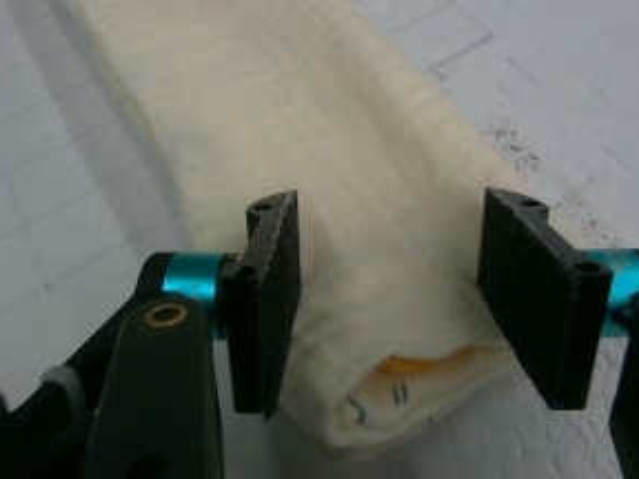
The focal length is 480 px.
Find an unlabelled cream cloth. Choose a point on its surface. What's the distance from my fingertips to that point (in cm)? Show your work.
Where the fingertips would meet: pixel (379, 240), depth ≈ 11.2 cm
Unlabelled cream cloth: pixel (280, 103), depth ≈ 14.3 cm
Forward = object depth - fingertip depth = 14.3 - 11.2 = 3.1 cm
Right of the fingertips ≈ -2.7 cm
Down from the fingertips ≈ -3.9 cm
Distance = √(forward² + right² + down²) = √(3.1² + (-2.7)² + (-3.9)²) = 5.7 cm
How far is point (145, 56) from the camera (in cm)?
14.8
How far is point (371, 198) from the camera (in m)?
0.119
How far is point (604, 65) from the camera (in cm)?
14.2
